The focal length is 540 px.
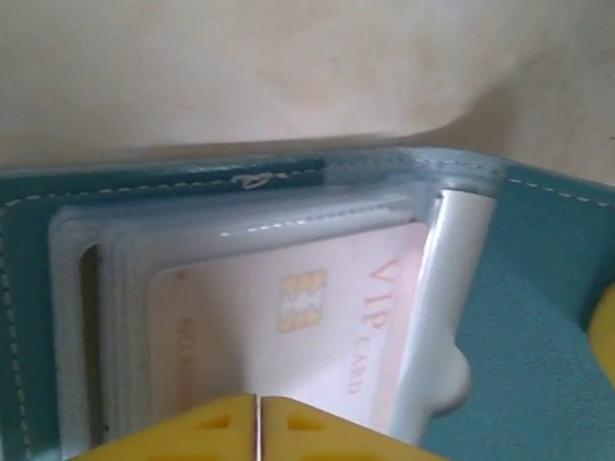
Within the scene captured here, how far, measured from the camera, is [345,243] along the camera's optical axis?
99 millimetres

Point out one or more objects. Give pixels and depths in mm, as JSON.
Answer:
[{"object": "card holder", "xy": [524, 344], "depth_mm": 128}, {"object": "credit cards", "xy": [292, 303], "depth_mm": 96}]

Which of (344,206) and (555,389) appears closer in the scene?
(344,206)

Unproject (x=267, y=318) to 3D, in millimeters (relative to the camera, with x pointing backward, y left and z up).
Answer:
(-94, 7, -15)

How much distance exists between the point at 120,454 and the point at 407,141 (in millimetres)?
78

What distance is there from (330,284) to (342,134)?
28 mm

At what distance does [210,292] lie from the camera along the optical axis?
0.085 m

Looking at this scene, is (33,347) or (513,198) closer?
(33,347)

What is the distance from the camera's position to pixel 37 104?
2.77 inches

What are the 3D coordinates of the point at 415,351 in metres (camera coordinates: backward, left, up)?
(-0.126, -0.024, -0.028)

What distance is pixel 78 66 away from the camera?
7.1cm

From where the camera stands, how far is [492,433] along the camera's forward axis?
0.141 m

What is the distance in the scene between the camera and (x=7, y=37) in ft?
0.214

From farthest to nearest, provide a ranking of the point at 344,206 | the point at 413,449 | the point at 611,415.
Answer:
the point at 611,415, the point at 344,206, the point at 413,449

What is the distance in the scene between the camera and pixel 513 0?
11.0 centimetres

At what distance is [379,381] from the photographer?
12.2cm

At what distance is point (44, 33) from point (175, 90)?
20 mm
